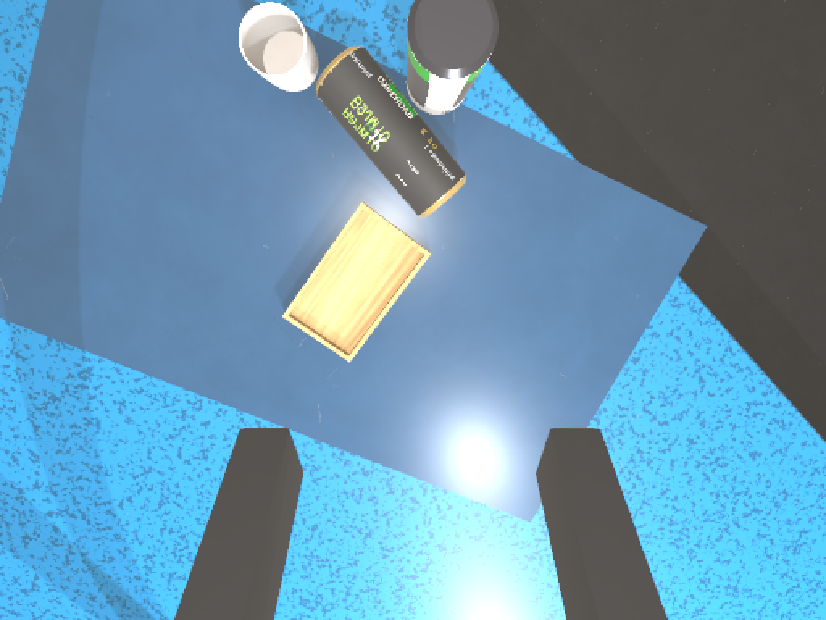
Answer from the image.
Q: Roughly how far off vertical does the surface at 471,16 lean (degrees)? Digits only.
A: 90
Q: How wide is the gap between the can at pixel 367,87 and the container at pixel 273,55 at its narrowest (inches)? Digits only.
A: 0.4
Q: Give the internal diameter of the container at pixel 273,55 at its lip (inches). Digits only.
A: 1.8
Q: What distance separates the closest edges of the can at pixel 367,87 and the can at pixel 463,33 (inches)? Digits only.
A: 0.2
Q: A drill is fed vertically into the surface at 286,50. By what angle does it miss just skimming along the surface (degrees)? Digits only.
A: 90
